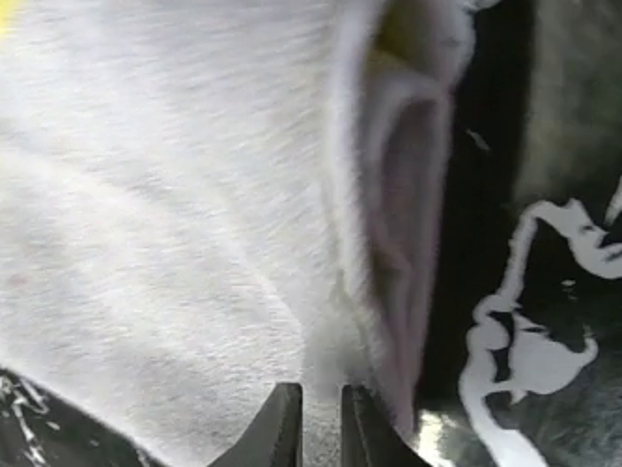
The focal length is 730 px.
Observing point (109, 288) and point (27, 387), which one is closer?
point (109, 288)

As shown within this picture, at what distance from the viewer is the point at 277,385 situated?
0.154m

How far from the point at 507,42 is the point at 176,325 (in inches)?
4.15

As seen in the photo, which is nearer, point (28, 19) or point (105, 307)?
point (28, 19)

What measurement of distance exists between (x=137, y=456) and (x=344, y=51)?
0.193 m

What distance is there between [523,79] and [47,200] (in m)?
0.133

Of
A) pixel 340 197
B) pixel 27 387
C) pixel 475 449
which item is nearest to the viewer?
pixel 340 197

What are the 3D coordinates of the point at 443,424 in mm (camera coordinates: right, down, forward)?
(29, 42, 158)

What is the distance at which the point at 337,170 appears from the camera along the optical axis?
0.410 feet

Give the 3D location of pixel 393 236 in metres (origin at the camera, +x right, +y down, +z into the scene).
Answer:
(0.015, 0.001, 0.133)

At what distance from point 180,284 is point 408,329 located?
0.198 ft

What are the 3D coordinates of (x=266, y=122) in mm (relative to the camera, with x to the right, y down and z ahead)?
(-8, -19, 131)

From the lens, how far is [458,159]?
0.129 meters

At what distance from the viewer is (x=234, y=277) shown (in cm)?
16.0

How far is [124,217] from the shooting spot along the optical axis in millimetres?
179

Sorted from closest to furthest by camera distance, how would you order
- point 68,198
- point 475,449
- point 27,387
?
1. point 475,449
2. point 68,198
3. point 27,387

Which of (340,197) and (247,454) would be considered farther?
(340,197)

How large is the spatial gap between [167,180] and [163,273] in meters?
0.028

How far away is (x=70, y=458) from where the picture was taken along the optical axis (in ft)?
0.993

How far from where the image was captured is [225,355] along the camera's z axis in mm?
173

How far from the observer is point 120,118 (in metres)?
0.156

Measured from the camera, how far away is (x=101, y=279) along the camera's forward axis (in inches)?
7.66

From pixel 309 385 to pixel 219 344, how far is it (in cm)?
2.8
